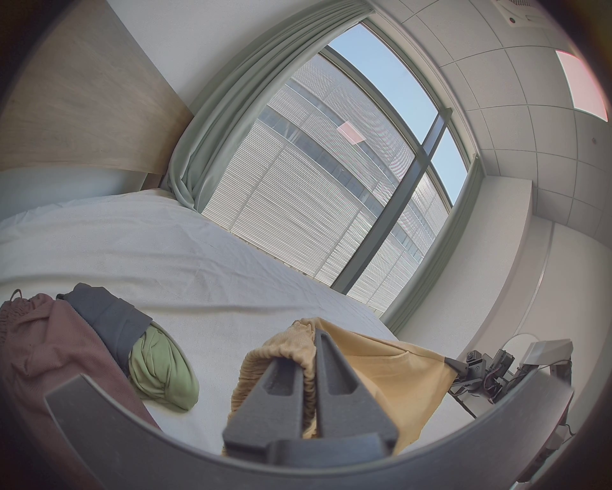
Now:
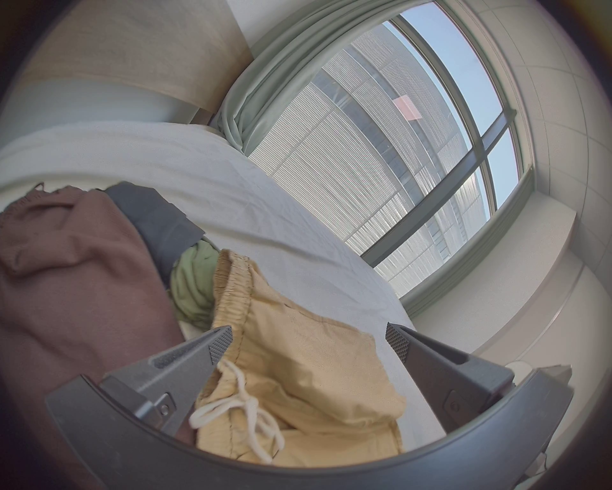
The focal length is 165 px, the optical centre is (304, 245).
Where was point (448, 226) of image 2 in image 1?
[414, 230]
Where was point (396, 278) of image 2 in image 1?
[378, 291]
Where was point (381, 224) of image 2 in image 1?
[351, 243]
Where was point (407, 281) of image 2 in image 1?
[389, 292]
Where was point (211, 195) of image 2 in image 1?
[160, 272]
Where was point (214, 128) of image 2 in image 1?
[165, 190]
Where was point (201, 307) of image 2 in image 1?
[157, 387]
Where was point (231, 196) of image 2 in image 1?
[180, 266]
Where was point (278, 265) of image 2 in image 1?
[232, 328]
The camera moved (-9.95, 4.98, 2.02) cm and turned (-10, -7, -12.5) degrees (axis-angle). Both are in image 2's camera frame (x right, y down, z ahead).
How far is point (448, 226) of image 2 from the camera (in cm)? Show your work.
In image 1: (414, 230)
Lens distortion: too large to triangulate
Depth by eye ≈ 133.9 cm
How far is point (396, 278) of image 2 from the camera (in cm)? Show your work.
In image 1: (378, 291)
Lens distortion: too large to triangulate
Depth by eye ≈ 159.0 cm
